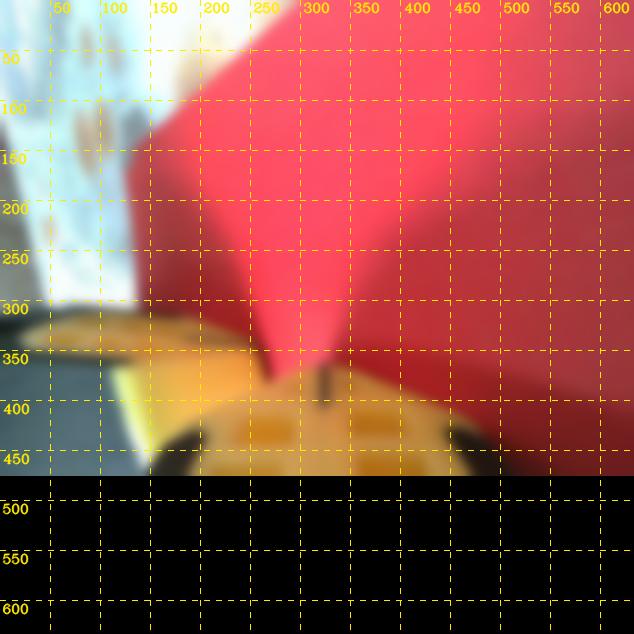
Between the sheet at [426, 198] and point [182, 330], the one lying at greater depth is point [182, 330].
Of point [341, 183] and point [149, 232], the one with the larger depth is point [149, 232].
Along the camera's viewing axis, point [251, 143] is 10 cm out.
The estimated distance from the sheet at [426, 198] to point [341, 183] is 2 cm.
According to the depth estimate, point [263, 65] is 9 cm from the camera.
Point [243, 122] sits 10 cm from the camera.
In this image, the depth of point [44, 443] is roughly 9 cm.
